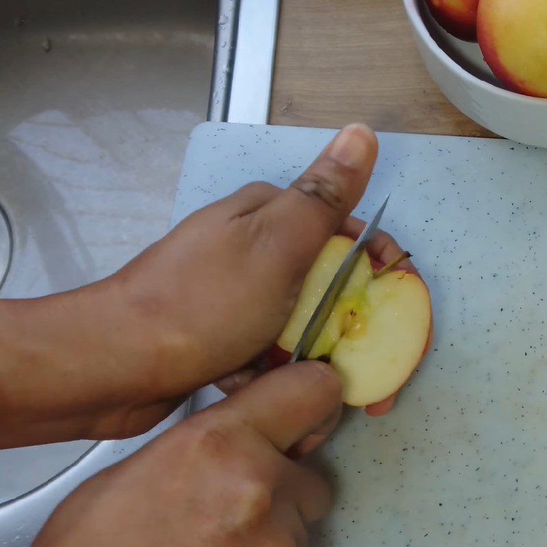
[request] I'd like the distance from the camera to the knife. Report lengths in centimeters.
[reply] 39.9 cm
